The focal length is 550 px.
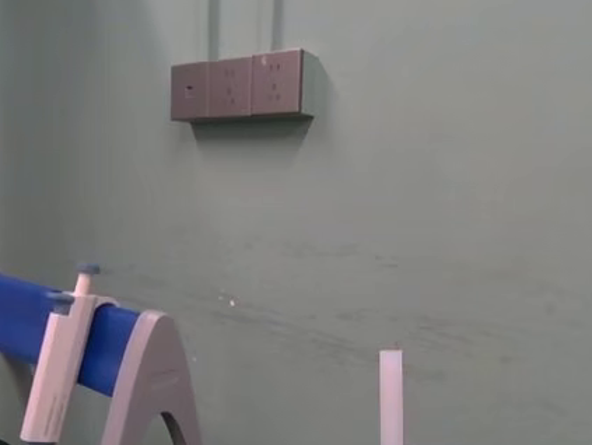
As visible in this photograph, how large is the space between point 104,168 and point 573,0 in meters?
0.842

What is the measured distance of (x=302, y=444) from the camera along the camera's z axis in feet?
2.655

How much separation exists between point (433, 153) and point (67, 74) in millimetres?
801

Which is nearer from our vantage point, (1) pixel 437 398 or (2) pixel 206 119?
(1) pixel 437 398

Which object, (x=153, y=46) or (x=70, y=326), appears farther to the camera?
(x=153, y=46)

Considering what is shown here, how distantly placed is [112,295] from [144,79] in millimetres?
404

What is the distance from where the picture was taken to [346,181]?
767mm

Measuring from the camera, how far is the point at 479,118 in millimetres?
654

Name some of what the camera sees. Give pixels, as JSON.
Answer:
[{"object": "stirring rod", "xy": [391, 433]}]

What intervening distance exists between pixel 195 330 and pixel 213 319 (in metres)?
0.049

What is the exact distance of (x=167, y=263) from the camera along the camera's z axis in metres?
0.990

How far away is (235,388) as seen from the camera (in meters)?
0.893

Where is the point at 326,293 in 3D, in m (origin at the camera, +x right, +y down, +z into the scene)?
(0.045, 0.102, 0.785)

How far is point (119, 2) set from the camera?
41.83 inches

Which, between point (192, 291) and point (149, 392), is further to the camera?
point (192, 291)

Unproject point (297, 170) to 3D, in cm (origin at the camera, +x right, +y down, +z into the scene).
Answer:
(0.4, -7.5, 81.9)

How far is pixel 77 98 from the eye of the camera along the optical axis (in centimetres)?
114.4

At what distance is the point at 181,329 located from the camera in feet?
3.178
